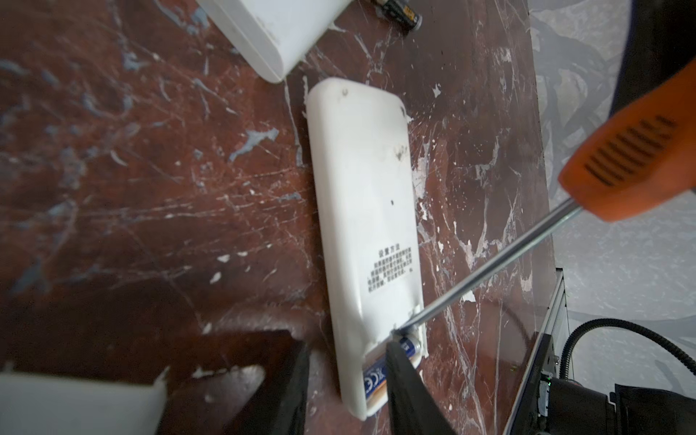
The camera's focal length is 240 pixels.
(1) vertical gripper-frame offset to the blue battery located at (375, 373)?
Solution: 16 mm down
(2) Relative to the gripper, where exactly is the screwdriver located at (632, 166): left/right, above/below, ahead/behind?
A. 72 mm right; 71 mm down; 3 mm back B. 72 mm left; 71 mm up; 3 mm back C. 72 mm left; 71 mm down; 3 mm back D. 72 mm right; 71 mm up; 3 mm back
Solution: D.
(3) Before grasping the blue battery located at (375, 373), should you move the gripper right?
A. Yes B. No
Solution: A.
